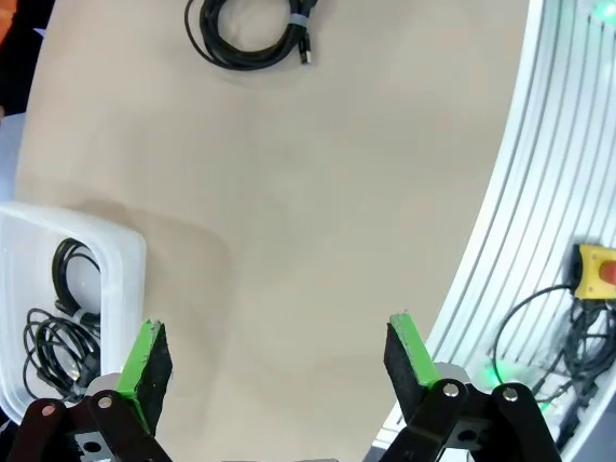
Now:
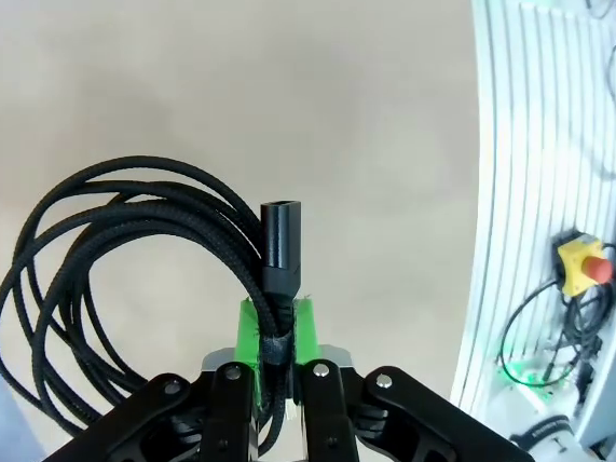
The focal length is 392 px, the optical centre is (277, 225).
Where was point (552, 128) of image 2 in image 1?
[598, 130]
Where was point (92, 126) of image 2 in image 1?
out of view
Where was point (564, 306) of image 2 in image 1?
[571, 323]
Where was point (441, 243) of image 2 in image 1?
[473, 122]
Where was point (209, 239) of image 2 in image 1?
moved
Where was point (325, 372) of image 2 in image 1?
on the gripper
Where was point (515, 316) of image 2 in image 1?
[520, 306]
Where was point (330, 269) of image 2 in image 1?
[368, 101]
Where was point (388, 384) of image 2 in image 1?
on the gripper
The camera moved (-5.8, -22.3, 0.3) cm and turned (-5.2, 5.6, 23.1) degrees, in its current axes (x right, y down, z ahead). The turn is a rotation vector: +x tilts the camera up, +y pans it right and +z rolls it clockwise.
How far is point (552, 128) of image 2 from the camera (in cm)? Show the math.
Same point in image 1: (598, 130)
Lens distortion: too large to triangulate
Depth ~ 47.0 cm
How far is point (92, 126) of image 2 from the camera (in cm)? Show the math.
Same point in image 1: out of view, so can't triangulate
Depth ~ 32.5 cm
